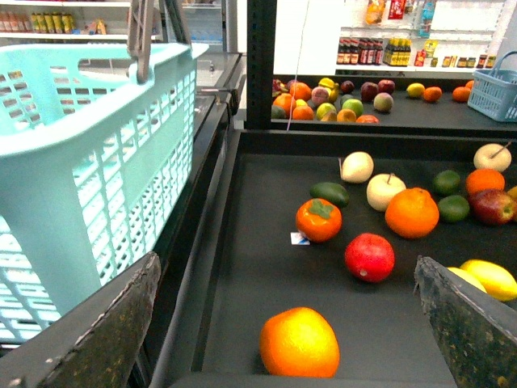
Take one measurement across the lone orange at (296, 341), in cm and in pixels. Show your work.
Real size ≈ 9.5 cm
Opposite edges: (259, 340), (337, 343)
Apparent size = √((337 - 259)² + (343 - 340)²) = 78 px
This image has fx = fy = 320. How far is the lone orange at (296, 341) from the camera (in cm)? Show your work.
Depth = focal length · real size / apparent size = 320 · 9.5 / 78 = 39.0 cm
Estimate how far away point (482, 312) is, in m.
0.073
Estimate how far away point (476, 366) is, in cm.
7.6
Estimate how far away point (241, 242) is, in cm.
64.9
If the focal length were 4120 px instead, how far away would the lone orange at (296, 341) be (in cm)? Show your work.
Depth = focal length · real size / apparent size = 4120 · 9.5 / 78 = 501.8 cm
